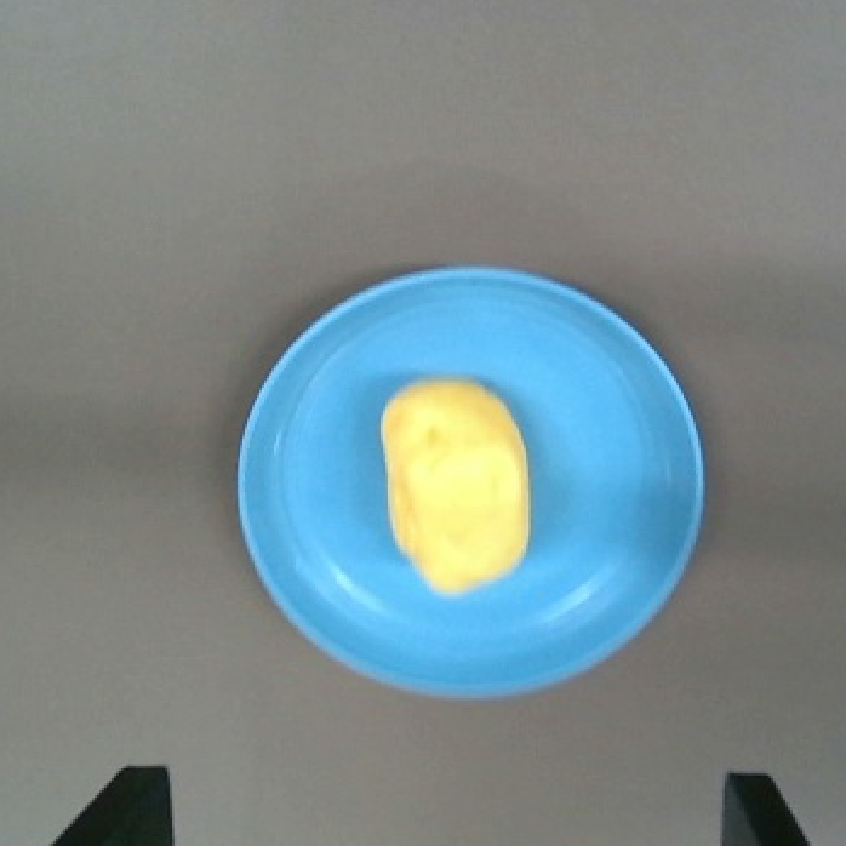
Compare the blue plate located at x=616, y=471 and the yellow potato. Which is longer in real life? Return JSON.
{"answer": "blue plate"}
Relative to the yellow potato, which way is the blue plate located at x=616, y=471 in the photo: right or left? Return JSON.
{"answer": "right"}
